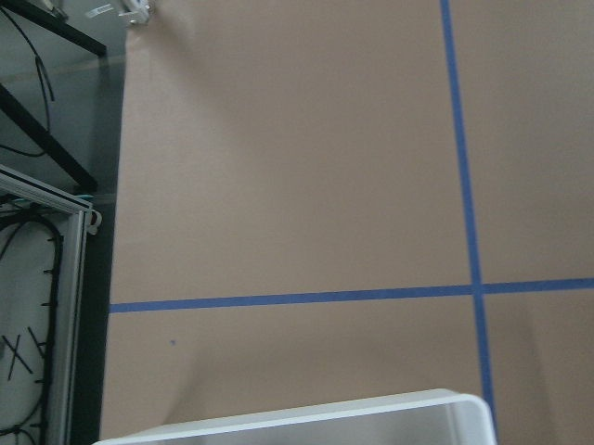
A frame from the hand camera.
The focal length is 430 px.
What is the depth value of point (532, 87)?
0.458 m
How far away does point (561, 48) sit from the point where this was shot?
0.461 m
More than 1.1 m between the camera and point (299, 255)? Reply YES or NO.
NO
depth from camera for point (173, 425)
0.415 m
Give an estimate of the distance between point (406, 151) and point (532, 87).
0.148 m
